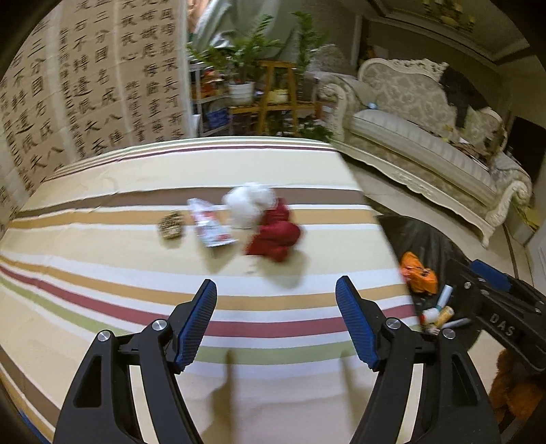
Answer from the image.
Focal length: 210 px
Could you estimate how far the striped table seen at (102,259) is from the camera (mm)?
=> The striped table seen at (102,259) sits about 163mm away.
I'd like to know the distance between the red crumpled wrapper seen at (274,235) and the point at (231,263). Give it in mm.
=> approx 47mm
Checking: how far is the point at (410,233) from my camera right now (mm)?
=> 344mm from the camera.
What's the camera depth reading for the point at (401,100) (mm)?
=> About 1396mm.
Find the depth of the point at (387,128). Give it in mm.
=> The depth is 1177mm.
Range to the red crumpled wrapper seen at (274,235) (mm)?
=> 159mm or so.
Compute the depth of the point at (336,77) in camera coordinates. Give it in mm.
=> Roughly 1211mm.
how far away is the point at (383,346) from the striped table seen at (102,259)
Give it in mm.
=> Estimated: 245mm.
